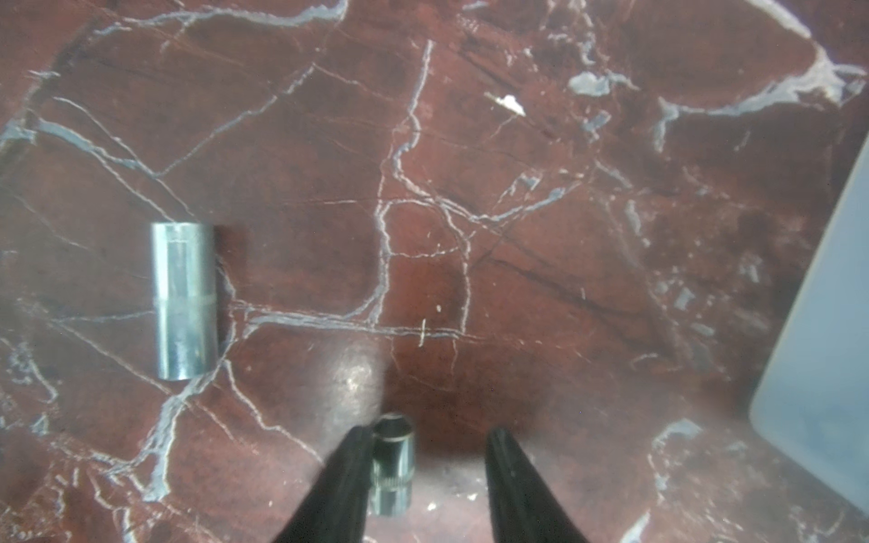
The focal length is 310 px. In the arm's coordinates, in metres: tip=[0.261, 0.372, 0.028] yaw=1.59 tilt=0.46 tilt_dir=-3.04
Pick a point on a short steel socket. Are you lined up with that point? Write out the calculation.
Short steel socket: at (392, 470)
Where the gripper would land: (430, 417)
Gap right in the picture ≈ -0.012 m
Gap up in the picture ≈ -0.015 m
Picture right, in the arm's axes = (cos(yaw), sin(yaw)) = (cos(1.59), sin(1.59)) = (-0.019, 1.000)
Picture up, in the arm's axes = (-sin(yaw), cos(yaw)) = (-1.000, -0.019)
Move = gap right · picture right + gap up · picture up = -0.012 · (-0.019, 1.000) + (-0.015) · (-1.000, -0.019) = (0.015, -0.012) m
Target = tip + move = (0.261, 0.372) + (0.015, -0.012) = (0.276, 0.360) m
Length of the move = √(0.015² + (-0.012)²) = 0.019 m
Lined up (within 0.02 m)? 0.019 < 0.02, so yes
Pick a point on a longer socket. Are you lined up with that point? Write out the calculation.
Longer socket: at (183, 301)
Where the gripper would land: (430, 417)
Gap right in the picture ≈ -0.080 m
Gap up in the picture ≈ 0.040 m
Picture right, in the arm's axes = (cos(yaw), sin(yaw)) = (cos(1.59), sin(1.59)) = (-0.019, 1.000)
Picture up, in the arm's axes = (-sin(yaw), cos(yaw)) = (-1.000, -0.019)
Move = gap right · picture right + gap up · picture up = -0.080 · (-0.019, 1.000) + 0.040 · (-1.000, -0.019) = (-0.038, -0.081) m
Target = tip + move = (0.261, 0.372) + (-0.038, -0.081) = (0.223, 0.291) m
Length of the move = √((-0.038)² + (-0.081)²) = 0.089 m
Lined up (within 0.02 m)? 0.089 ≥ 0.02, so no
